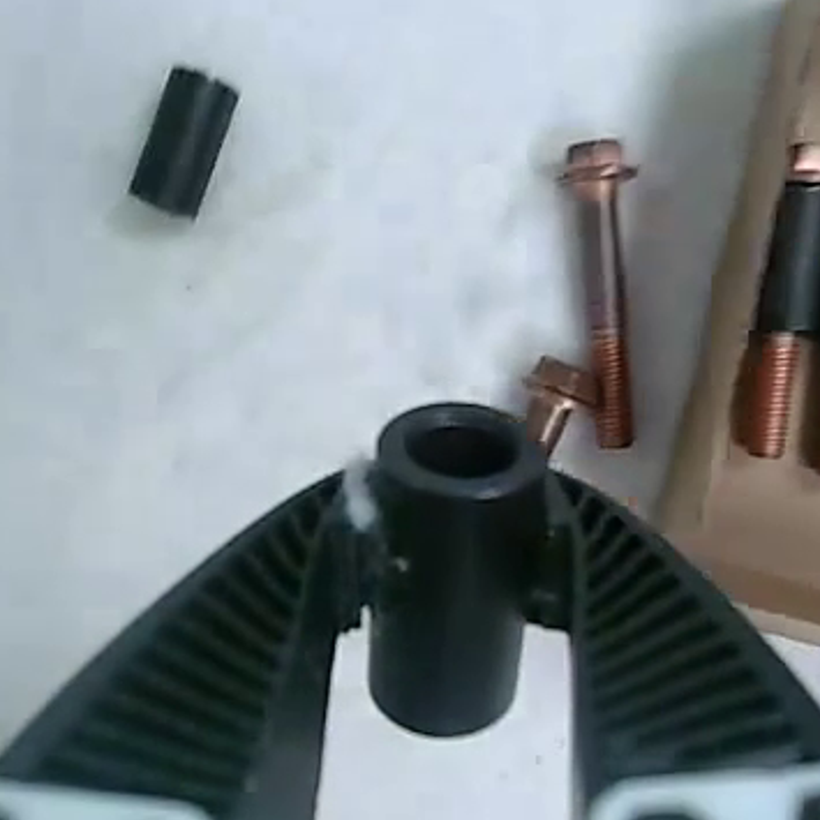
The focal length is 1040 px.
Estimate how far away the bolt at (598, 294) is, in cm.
25.4
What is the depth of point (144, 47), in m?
0.276
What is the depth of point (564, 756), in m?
0.256
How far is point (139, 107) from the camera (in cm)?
27.5
